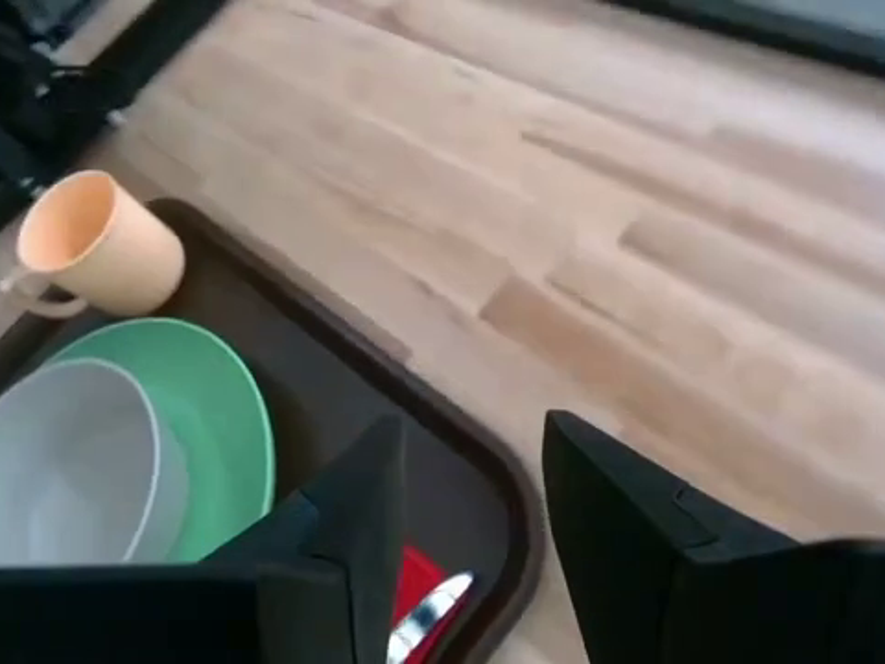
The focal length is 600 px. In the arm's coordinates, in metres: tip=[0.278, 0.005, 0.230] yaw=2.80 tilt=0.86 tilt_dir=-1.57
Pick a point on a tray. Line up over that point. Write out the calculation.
Tray: pixel (474, 519)
Spot straight below the gripper: (605, 554)
Error right in the picture ~ -0.069 m
Error up in the picture ~ 0.020 m
Picture right, in the arm's axes = (cos(yaw), sin(yaw)) = (cos(2.80), sin(2.80)) = (-0.942, 0.335)
Picture up, in the arm's axes = (-sin(yaw), cos(yaw)) = (-0.335, -0.942)
Move = error right * picture right + error up * picture up = -0.069 * (-0.942, 0.335) + 0.020 * (-0.335, -0.942) = (0.058, -0.042) m
New position = tip + move = (0.278, 0.005) + (0.058, -0.042) = (0.336, -0.037) m
Length of the move = sqrt(0.058**2 + (-0.042)**2) = 0.072 m
Already lined up (within 0.02 m)? 0.072 >= 0.02, so no
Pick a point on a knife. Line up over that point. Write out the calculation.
Knife: pixel (437, 602)
Spot straight below the gripper: (605, 554)
Error right in the picture ~ -0.087 m
Error up in the picture ~ -0.024 m
Picture right, in the arm's axes = (cos(yaw), sin(yaw)) = (cos(2.80), sin(2.80)) = (-0.942, 0.335)
Picture up, in the arm's axes = (-sin(yaw), cos(yaw)) = (-0.335, -0.942)
Move = error right * picture right + error up * picture up = -0.087 * (-0.942, 0.335) + (-0.024) * (-0.335, -0.942) = (0.090, -0.007) m
New position = tip + move = (0.278, 0.005) + (0.090, -0.007) = (0.368, -0.002) m
Length of the move = sqrt(0.090**2 + (-0.007)**2) = 0.090 m
Already lined up (within 0.02 m)? 0.090 >= 0.02, so no
